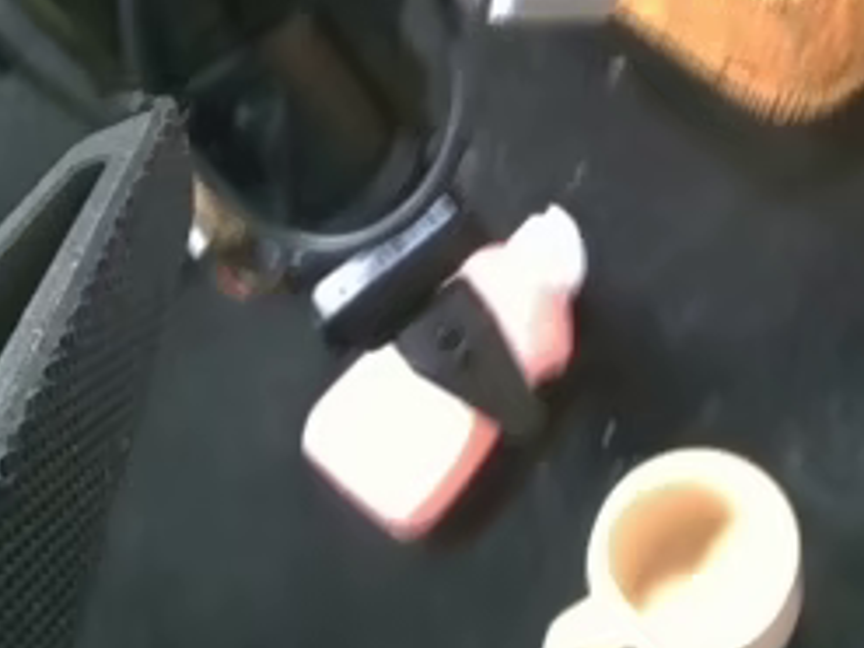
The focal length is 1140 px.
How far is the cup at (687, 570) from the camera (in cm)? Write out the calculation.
Actual size ≈ 5.8 cm
Edges: (587, 560), (799, 582)
Size in the image = √((799 - 587)² + (582 - 560)²) = 213 px
Depth = focal length × actual size / size in the image = 1140 × 5.8 / 213 = 31.0 cm
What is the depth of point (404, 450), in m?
0.360
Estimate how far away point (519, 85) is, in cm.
48.4
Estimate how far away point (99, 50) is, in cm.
25.4
